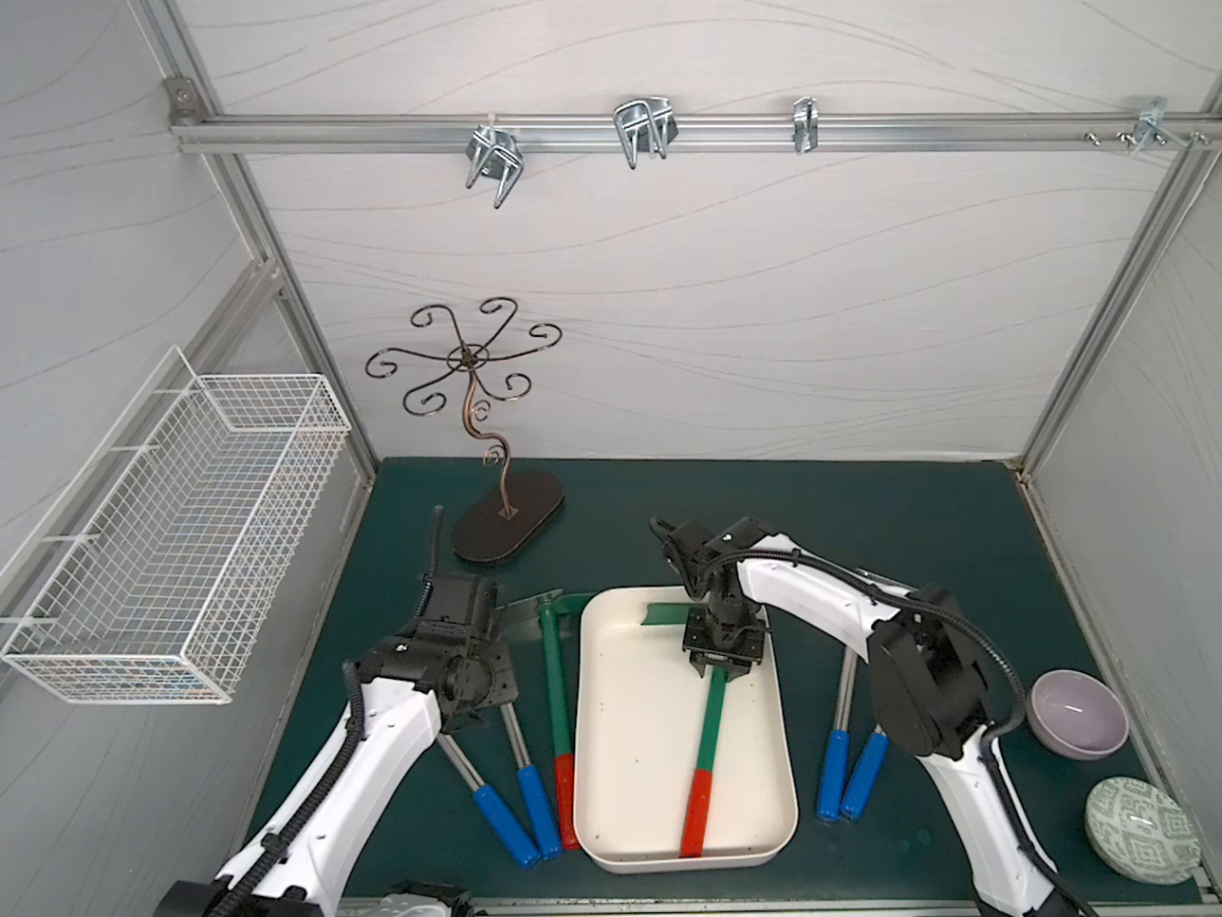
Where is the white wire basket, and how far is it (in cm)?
(157, 572), 69.9 cm
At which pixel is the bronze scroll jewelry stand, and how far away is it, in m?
(500, 518), 1.141 m
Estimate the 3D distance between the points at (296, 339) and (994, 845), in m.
1.10
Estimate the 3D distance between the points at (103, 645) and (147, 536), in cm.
11.6
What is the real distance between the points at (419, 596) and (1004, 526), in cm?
95.1
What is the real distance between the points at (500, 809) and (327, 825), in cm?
41.9
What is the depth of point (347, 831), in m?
0.46
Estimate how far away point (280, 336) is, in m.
1.01
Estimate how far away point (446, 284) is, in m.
1.00
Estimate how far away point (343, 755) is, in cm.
48.6
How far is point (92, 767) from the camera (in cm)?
67.6
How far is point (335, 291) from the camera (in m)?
1.00
